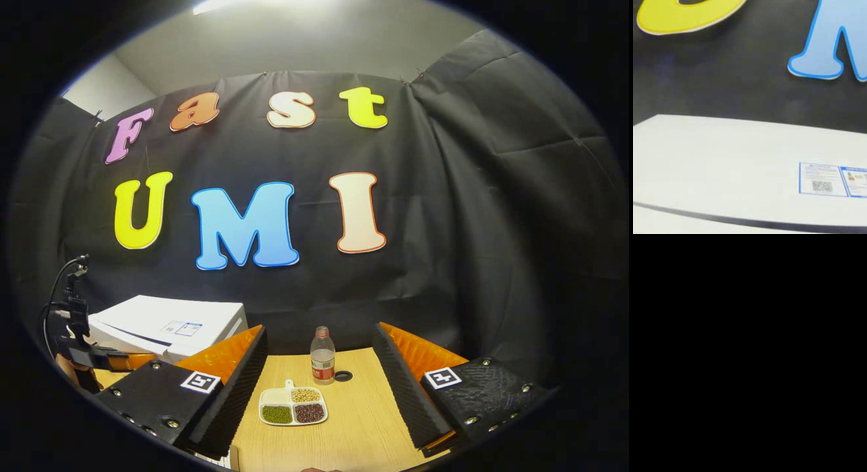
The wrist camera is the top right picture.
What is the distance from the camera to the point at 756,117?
52.3cm

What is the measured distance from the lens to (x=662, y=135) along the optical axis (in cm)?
34.0

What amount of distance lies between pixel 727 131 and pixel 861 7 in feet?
1.366

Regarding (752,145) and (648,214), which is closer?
(648,214)

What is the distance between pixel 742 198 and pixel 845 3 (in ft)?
1.636

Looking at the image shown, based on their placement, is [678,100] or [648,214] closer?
[648,214]

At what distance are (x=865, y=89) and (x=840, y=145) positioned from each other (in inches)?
9.54

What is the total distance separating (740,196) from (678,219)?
0.186 feet

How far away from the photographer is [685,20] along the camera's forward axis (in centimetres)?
49.0

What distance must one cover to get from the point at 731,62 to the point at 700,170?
1.081 ft

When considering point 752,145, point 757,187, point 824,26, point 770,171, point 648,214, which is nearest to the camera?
point 648,214

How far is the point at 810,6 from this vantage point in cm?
47.1

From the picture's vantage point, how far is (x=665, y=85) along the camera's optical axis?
52.1 centimetres

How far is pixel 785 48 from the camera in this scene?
491 mm

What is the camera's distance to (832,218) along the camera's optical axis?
153mm

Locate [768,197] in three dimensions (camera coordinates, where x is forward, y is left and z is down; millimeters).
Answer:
(183, -13, 74)

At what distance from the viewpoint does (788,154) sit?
27.3 centimetres

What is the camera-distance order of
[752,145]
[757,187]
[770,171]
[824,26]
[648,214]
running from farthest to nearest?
[824,26] > [752,145] > [770,171] > [757,187] > [648,214]

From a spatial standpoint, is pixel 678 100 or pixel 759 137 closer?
pixel 759 137

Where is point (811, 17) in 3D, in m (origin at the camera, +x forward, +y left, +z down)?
(0.476, -0.108, -0.254)

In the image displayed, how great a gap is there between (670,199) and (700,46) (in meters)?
0.408

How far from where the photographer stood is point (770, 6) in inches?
18.81

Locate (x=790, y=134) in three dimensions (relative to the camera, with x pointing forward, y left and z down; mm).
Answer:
(346, -60, 30)
